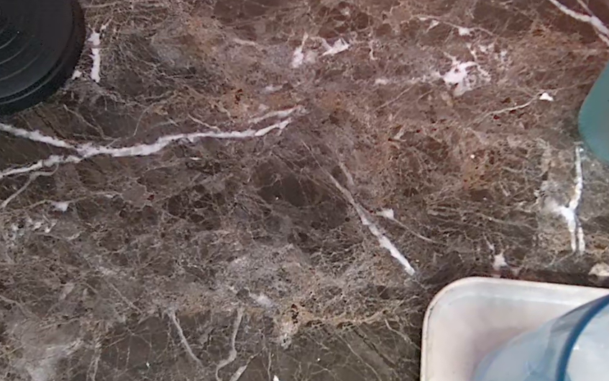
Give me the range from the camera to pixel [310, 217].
Approx. 327 mm
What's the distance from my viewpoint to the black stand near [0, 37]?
Approx. 358 mm
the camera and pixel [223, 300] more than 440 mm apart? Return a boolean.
False
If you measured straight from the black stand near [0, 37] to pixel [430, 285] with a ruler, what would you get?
Approx. 333 mm
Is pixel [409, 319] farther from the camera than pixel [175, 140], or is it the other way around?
Pixel [175, 140]
